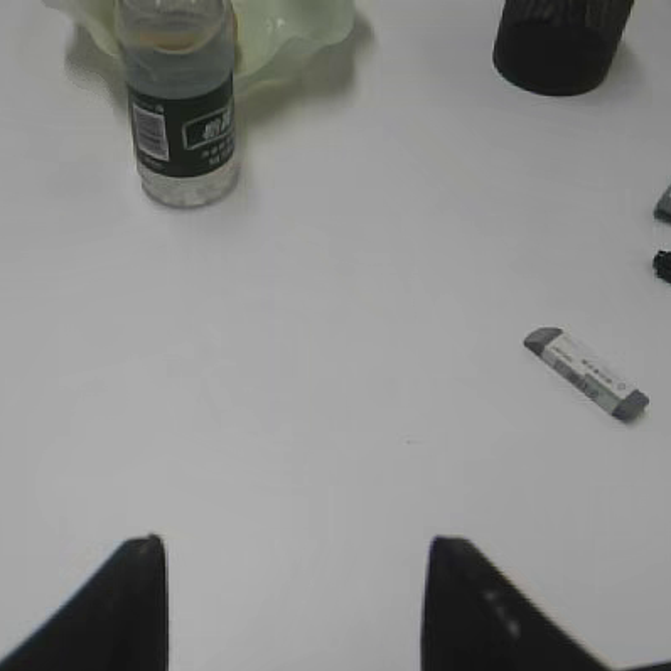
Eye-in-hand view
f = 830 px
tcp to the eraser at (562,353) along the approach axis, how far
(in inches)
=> Looks like 11.6 in.
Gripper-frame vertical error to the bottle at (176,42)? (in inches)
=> Go 3.2 in up.
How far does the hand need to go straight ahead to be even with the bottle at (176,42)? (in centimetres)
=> Around 33.8 cm forward.
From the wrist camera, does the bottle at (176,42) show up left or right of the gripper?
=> The bottle at (176,42)? left.
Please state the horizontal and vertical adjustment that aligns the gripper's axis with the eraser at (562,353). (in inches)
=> It's 5.5 in right and 2.5 in down.
